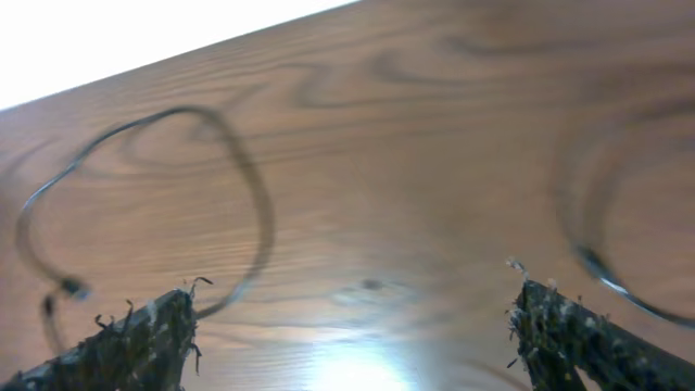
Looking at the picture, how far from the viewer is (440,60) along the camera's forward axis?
35.0 cm

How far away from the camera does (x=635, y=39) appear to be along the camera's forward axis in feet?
1.00

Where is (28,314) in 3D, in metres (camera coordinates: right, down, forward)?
(-0.423, 0.162, 0.469)

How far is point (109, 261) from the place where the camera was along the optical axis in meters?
0.44

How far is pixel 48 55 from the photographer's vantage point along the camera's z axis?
1.313ft

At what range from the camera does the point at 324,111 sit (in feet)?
1.24

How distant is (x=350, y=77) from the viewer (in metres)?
0.37

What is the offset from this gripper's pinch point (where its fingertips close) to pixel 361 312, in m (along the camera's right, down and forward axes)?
(0.017, 0.083, 0.257)

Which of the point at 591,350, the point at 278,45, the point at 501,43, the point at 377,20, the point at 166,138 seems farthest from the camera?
the point at 166,138

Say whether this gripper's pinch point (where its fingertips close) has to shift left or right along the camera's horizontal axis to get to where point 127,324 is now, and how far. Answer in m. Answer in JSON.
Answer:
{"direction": "left", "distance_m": 0.046}

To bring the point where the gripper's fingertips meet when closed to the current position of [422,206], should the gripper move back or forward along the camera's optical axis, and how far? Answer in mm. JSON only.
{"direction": "forward", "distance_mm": 249}

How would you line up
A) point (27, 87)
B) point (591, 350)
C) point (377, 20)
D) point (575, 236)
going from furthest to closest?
point (27, 87) → point (377, 20) → point (575, 236) → point (591, 350)

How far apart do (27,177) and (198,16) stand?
352 mm

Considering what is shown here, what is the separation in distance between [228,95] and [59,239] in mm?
306

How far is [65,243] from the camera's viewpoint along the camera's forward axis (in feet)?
1.51

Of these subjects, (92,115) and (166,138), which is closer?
(166,138)

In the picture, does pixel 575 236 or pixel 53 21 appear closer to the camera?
pixel 575 236

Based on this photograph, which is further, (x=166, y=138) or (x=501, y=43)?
(x=166, y=138)

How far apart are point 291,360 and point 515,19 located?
406 millimetres

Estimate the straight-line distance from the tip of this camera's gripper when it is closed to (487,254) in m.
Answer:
0.27

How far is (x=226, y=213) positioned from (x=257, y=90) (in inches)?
5.68

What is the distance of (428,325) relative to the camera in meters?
0.33

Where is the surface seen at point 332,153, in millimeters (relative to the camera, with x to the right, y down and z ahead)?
(-12, -42, 372)

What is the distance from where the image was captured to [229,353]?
387 mm

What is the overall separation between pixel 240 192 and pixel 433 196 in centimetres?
21.1

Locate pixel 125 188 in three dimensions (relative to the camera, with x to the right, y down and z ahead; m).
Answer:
(-0.276, -0.007, 0.442)

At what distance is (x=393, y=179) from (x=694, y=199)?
0.810 feet
